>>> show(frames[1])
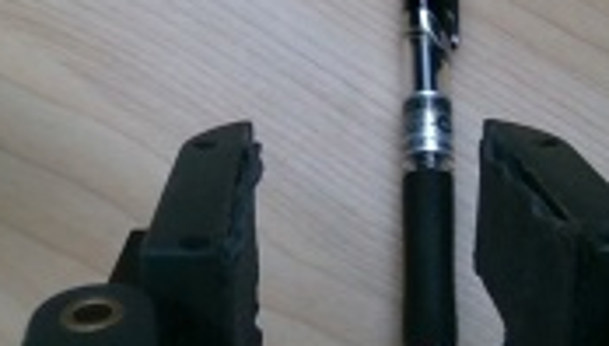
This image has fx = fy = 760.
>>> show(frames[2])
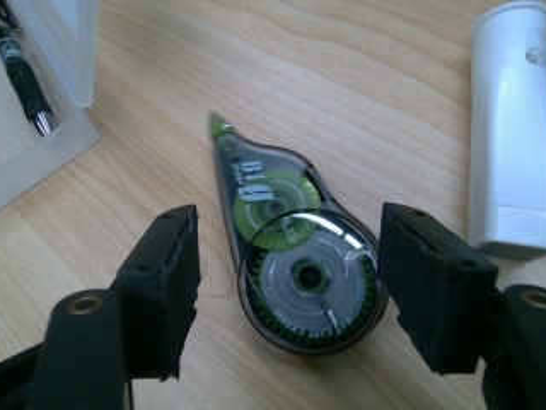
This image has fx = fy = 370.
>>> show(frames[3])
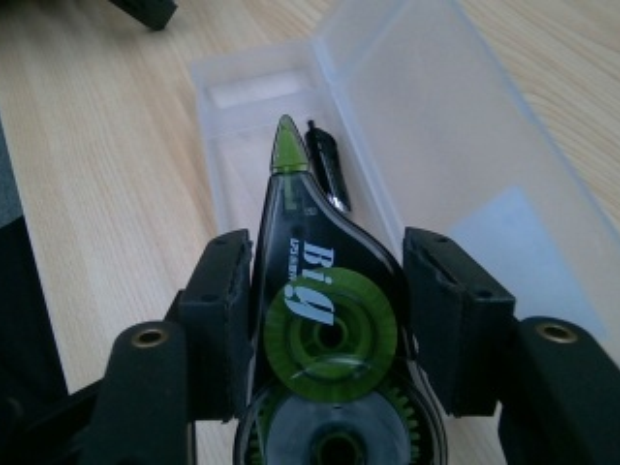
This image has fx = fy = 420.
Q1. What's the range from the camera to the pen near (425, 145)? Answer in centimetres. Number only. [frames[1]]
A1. 17.2

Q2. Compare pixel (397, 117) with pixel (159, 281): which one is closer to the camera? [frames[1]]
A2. pixel (159, 281)

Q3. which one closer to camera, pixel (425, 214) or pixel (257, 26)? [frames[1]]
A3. pixel (425, 214)

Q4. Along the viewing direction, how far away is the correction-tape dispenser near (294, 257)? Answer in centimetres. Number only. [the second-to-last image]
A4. 12.2

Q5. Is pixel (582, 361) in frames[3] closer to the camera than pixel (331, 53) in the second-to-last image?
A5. Yes.

